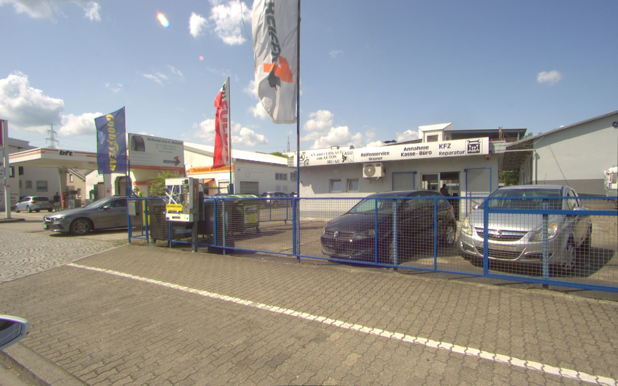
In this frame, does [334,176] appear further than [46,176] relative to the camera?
No

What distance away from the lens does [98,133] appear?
16.7 meters

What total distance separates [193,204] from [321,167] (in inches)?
388

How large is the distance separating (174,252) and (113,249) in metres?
2.03

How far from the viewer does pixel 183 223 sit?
7.76 meters

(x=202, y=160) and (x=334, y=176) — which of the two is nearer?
(x=334, y=176)

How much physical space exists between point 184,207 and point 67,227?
6.97 metres

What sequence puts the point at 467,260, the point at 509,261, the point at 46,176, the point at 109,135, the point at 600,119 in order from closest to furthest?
the point at 509,261
the point at 467,260
the point at 109,135
the point at 600,119
the point at 46,176

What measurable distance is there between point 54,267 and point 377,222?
21.7 feet

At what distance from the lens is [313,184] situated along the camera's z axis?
55.7 ft

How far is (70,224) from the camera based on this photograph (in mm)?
11520

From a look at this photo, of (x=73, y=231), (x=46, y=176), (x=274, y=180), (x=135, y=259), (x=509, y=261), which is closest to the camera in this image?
(x=509, y=261)

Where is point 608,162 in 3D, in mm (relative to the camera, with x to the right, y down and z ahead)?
(23868, -2784, 25246)

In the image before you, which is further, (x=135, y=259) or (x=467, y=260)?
(x=135, y=259)

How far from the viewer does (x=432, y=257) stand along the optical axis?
22.0 feet

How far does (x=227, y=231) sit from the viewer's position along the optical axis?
8.06 m

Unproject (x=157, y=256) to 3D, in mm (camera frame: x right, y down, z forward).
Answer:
(-3480, 1265, 7239)

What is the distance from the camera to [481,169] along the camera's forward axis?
42.0ft

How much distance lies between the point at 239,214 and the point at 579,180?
95.6ft

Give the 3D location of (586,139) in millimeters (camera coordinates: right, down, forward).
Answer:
(22708, -4671, 25919)

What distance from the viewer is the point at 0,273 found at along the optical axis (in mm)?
6131

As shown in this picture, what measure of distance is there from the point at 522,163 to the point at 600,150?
62.3 ft

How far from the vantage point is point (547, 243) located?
13.8 feet
